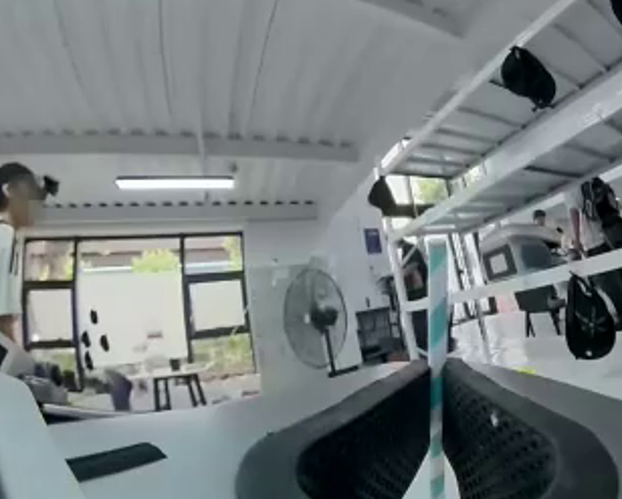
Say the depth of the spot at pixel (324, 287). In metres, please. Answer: About 2.63 m.
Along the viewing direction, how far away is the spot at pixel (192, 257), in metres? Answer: About 4.81 m.
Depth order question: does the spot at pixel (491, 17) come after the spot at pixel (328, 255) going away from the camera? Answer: No.
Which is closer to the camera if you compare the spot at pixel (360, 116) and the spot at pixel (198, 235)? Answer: The spot at pixel (360, 116).
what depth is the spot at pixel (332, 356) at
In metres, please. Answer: About 2.48 m.
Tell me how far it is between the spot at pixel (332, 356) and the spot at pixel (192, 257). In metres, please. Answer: About 3.10 m.
